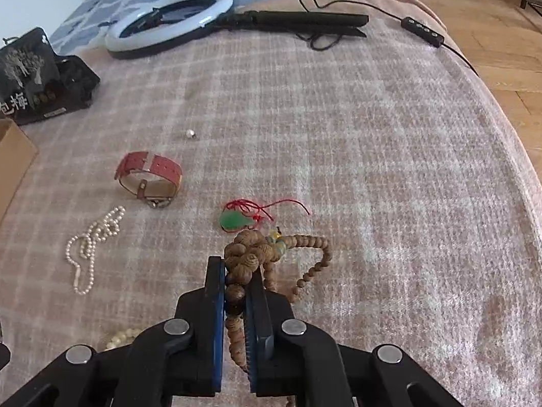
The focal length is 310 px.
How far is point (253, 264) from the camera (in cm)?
11.4
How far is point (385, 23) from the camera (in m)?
0.381
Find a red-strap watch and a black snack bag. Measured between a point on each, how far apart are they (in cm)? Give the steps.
Red-strap watch: pixel (158, 191), depth ≈ 29.2 cm
Black snack bag: pixel (22, 83), depth ≈ 40.3 cm
Gap across the image ≈ 30.9 cm
Depth gap = 40.3 - 29.2 = 11.1 cm
Distance = sqrt(gap across the image^2 + depth gap^2) = sqrt(30.9^2 + 11.1^2) = 32.8 cm
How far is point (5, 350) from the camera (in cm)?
17.2
